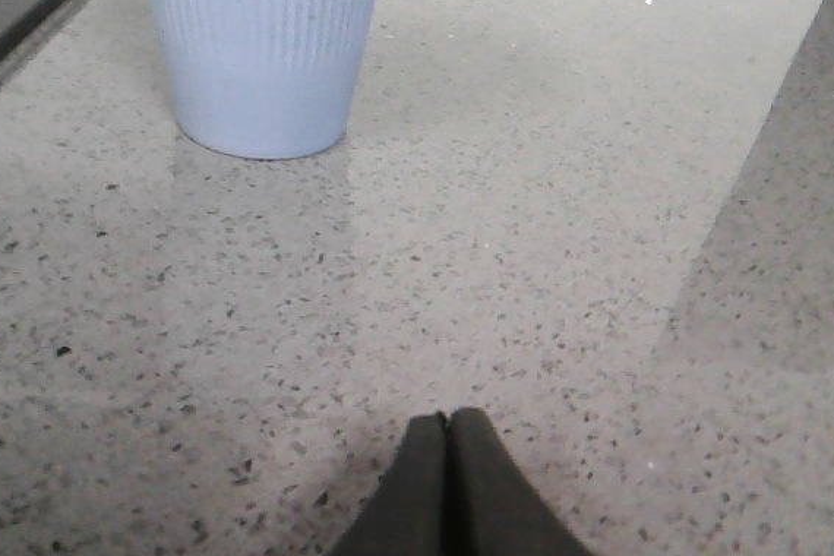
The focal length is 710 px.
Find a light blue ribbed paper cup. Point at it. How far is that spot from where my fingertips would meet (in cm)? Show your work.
Where the fingertips would meet: at (456, 466), depth ~ 11.7 cm
Light blue ribbed paper cup: at (262, 16), depth ~ 19.8 cm
Ahead = object depth - fingertip depth = 19.8 - 11.7 = 8.1 cm
Right of the fingertips ~ -5.3 cm
Down from the fingertips ~ -10.2 cm
Distance = sqrt(ahead**2 + right**2 + down**2) = sqrt(8.1**2 + (-5.3)**2 + (-10.2)**2) = 14.1 cm
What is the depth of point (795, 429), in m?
0.178
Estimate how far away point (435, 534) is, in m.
0.079
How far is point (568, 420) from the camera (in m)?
0.167
